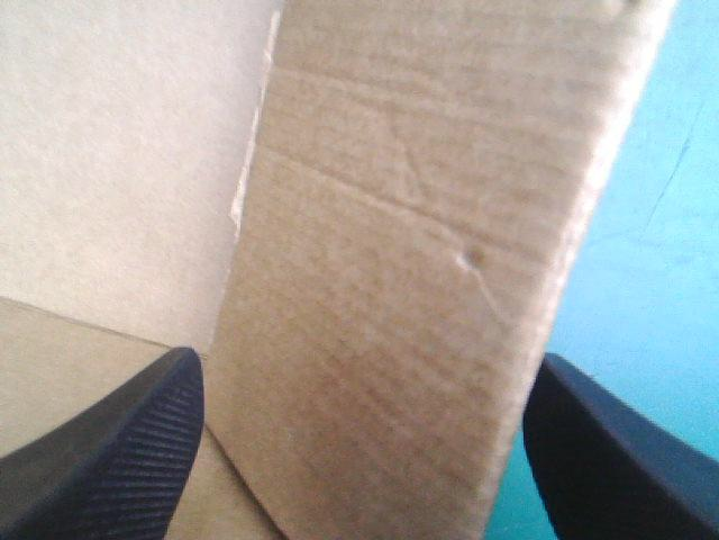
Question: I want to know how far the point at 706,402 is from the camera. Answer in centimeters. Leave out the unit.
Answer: 19

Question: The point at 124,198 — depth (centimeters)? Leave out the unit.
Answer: 19

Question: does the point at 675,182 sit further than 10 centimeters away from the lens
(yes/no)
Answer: yes

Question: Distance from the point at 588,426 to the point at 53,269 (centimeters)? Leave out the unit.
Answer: 18

